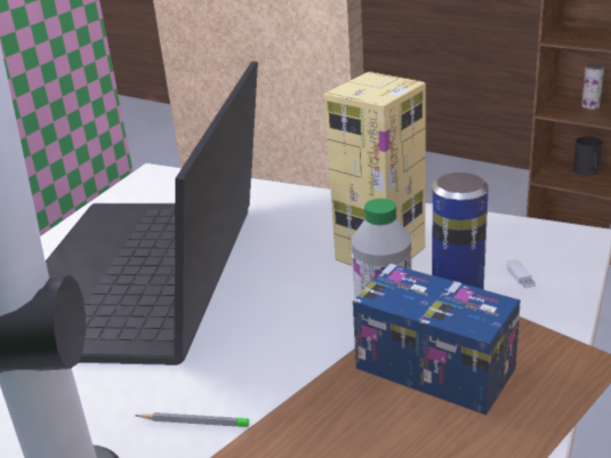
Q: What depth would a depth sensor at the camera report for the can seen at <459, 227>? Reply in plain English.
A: The distance between the lens and the can seen at <459, 227> is 28.6 in.
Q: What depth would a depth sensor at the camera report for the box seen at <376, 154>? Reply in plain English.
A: The distance between the lens and the box seen at <376, 154> is 30.5 in.
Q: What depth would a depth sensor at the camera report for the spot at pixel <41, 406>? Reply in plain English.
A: The distance between the lens and the spot at pixel <41, 406> is 20.4 in.
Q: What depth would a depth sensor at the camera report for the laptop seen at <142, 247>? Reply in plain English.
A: The distance between the lens and the laptop seen at <142, 247> is 36.0 in.
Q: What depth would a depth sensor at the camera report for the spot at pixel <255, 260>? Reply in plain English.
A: The distance between the lens and the spot at pixel <255, 260> is 35.2 in.
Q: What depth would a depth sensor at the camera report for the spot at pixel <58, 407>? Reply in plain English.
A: The distance between the lens and the spot at pixel <58, 407> is 20.7 in.
